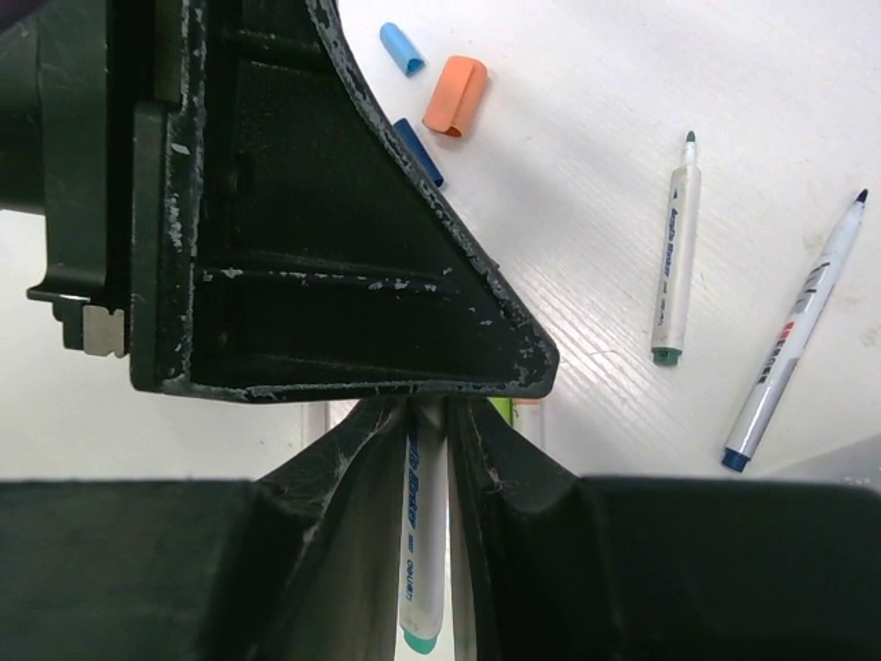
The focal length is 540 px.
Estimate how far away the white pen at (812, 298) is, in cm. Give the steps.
True size ≈ 13.5 cm
Edges: (730, 468), (865, 191)
Size in pixels = sqrt((865 - 730)^2 + (468 - 191)^2) = 308 px
Distance = focal length * true size / size in pixels = 540 * 13.5 / 308 = 23.7 cm
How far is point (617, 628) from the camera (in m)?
0.028
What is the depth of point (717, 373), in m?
0.241
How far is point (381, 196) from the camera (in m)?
0.104
